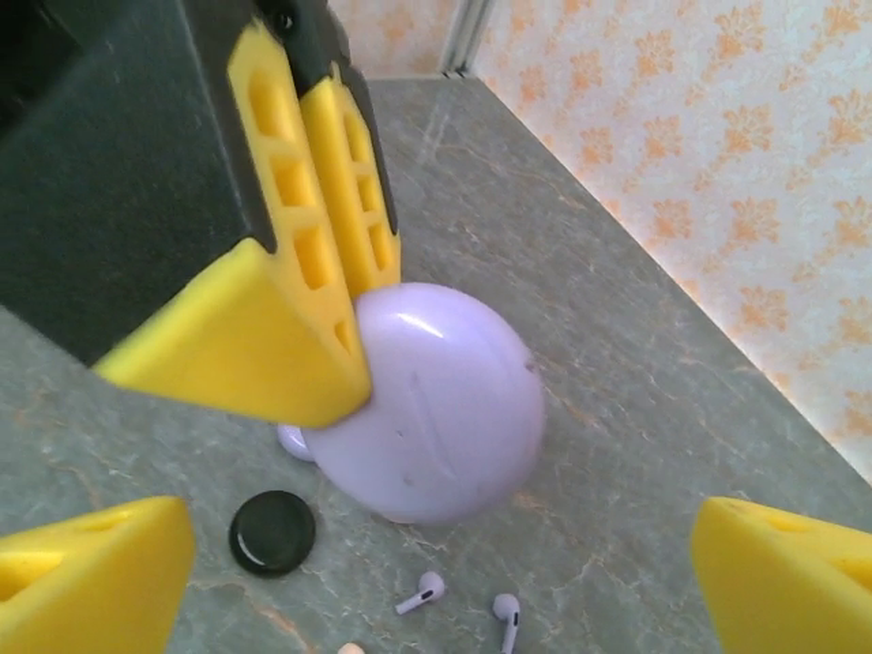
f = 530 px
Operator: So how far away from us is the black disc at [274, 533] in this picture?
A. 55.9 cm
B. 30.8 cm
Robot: B
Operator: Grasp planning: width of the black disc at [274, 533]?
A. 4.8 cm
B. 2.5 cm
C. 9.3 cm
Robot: A
